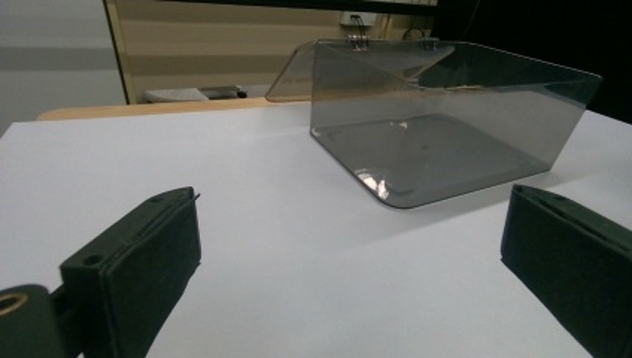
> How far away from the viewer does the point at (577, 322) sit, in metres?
approx. 0.072 metres
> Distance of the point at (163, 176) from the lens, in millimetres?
approx. 266 millimetres
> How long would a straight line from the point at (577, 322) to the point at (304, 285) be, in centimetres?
approx. 13.5 centimetres
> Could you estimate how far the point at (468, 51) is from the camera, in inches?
approx. 16.0 inches
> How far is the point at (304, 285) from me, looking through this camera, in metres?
approx. 0.186 metres
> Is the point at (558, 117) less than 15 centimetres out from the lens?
nope
